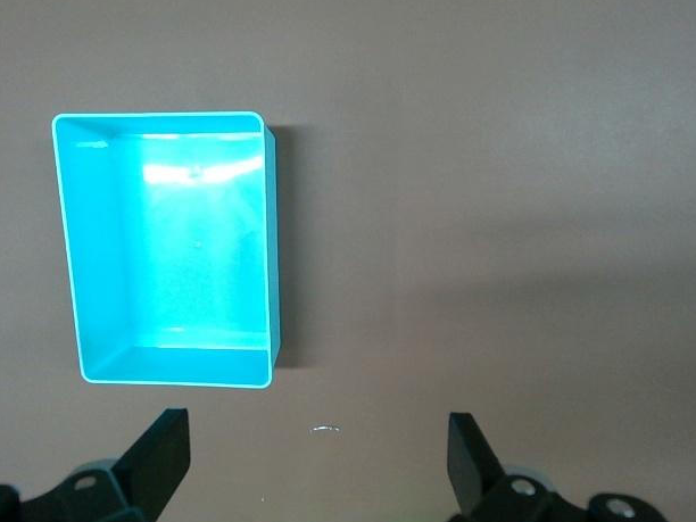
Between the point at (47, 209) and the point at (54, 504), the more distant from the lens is the point at (47, 209).
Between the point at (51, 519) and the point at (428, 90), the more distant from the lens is the point at (428, 90).
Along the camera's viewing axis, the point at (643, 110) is 55.4 centimetres out.
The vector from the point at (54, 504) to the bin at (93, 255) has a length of 52.9 centimetres.
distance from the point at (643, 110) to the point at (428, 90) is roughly 27.1 centimetres
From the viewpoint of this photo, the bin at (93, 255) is 55.8 centimetres away.
